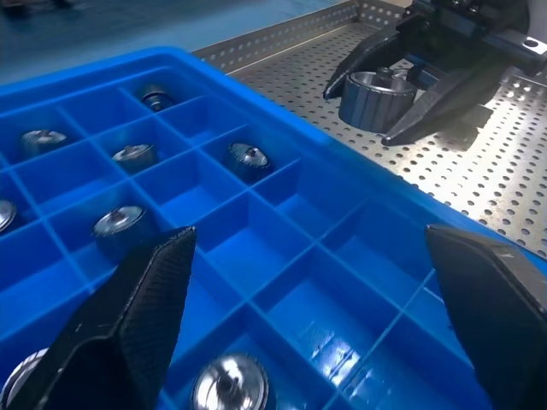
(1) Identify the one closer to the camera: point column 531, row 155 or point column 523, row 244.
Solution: point column 523, row 244
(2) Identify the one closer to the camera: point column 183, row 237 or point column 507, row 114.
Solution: point column 183, row 237
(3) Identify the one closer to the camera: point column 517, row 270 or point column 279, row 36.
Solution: point column 517, row 270
